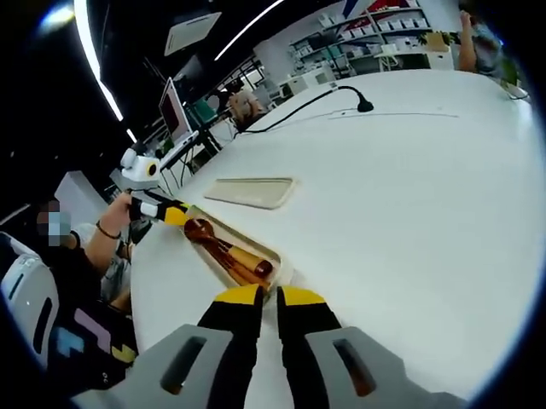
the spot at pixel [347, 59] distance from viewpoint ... 2958 millimetres
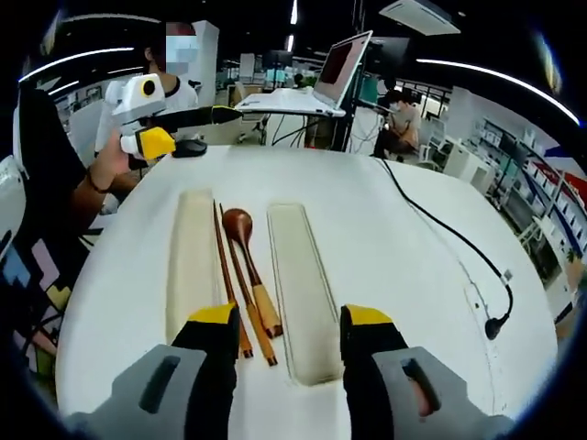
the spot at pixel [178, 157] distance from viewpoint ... 400 millimetres
